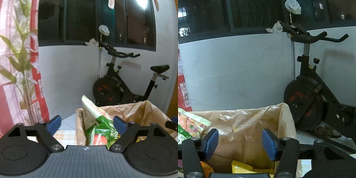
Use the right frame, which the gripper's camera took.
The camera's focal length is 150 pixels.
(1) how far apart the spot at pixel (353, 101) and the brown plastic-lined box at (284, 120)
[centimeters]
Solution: 119.2 centimeters.
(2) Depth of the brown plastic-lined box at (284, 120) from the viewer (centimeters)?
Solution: 25.8 centimeters.
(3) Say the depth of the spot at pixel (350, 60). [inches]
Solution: 45.8 inches.
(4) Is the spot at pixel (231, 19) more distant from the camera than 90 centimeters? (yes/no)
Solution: Yes.
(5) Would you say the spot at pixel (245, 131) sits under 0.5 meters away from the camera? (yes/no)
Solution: Yes.
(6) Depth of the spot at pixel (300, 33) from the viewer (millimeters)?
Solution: 1221 millimeters.
